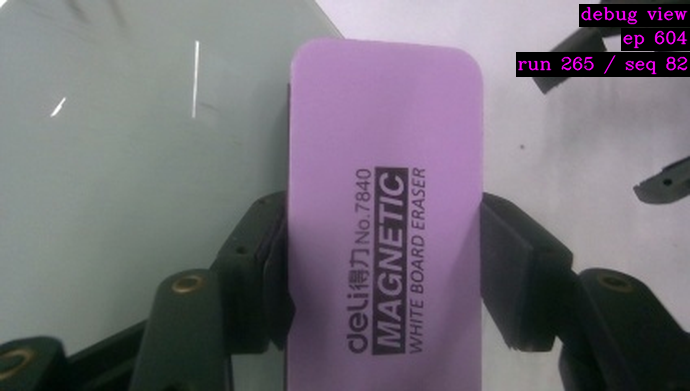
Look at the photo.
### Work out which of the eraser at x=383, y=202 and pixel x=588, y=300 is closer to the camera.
pixel x=588, y=300

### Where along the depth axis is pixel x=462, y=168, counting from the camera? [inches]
3.4

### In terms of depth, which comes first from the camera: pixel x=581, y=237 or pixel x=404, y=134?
pixel x=404, y=134

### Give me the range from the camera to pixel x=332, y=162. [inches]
3.3

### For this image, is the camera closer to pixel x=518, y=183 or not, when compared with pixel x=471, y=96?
no

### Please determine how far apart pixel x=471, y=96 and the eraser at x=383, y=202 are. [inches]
1.4

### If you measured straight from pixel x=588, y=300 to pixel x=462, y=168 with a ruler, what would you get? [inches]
1.5

